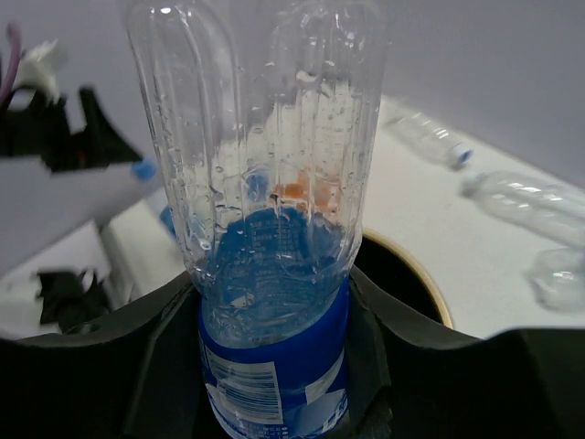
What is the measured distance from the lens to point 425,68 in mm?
712

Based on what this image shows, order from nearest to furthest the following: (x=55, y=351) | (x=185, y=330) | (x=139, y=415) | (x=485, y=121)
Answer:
1. (x=55, y=351)
2. (x=139, y=415)
3. (x=185, y=330)
4. (x=485, y=121)

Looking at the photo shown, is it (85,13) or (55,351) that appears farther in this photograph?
(85,13)

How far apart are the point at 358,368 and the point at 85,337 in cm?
6.5

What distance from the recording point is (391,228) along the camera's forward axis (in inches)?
24.91

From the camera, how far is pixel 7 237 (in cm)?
76.0

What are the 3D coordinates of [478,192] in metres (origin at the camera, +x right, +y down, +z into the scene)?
(0.330, -0.058, 0.633)

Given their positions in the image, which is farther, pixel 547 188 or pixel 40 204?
pixel 40 204

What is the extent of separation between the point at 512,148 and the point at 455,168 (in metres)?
0.10

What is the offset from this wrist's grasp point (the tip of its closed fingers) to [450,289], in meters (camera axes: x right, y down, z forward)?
(0.245, 0.081, 0.392)

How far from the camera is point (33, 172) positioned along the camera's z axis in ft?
2.37

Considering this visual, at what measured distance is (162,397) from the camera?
0.08 meters

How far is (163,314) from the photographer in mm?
85

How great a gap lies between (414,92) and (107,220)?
2.550 feet

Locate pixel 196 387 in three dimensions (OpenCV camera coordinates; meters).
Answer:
(-0.029, 0.049, 0.107)

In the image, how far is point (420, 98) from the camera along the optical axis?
774mm

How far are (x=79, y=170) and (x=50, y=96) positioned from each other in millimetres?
97

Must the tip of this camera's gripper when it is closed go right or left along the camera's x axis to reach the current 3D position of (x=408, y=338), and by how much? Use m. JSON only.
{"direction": "right", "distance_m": 0.028}

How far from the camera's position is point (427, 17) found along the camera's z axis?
64.2 centimetres

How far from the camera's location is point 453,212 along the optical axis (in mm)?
622

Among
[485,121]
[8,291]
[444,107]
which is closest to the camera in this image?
[8,291]

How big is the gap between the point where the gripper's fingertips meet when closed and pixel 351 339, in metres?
0.05

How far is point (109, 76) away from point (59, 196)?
0.28 metres

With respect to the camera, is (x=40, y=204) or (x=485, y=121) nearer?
(x=485, y=121)

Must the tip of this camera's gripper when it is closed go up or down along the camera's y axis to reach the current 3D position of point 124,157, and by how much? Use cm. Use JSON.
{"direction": "up", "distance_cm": 10.8}

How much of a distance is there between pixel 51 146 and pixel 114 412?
48.7 cm

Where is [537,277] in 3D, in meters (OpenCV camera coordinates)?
(0.359, 0.077, 0.520)
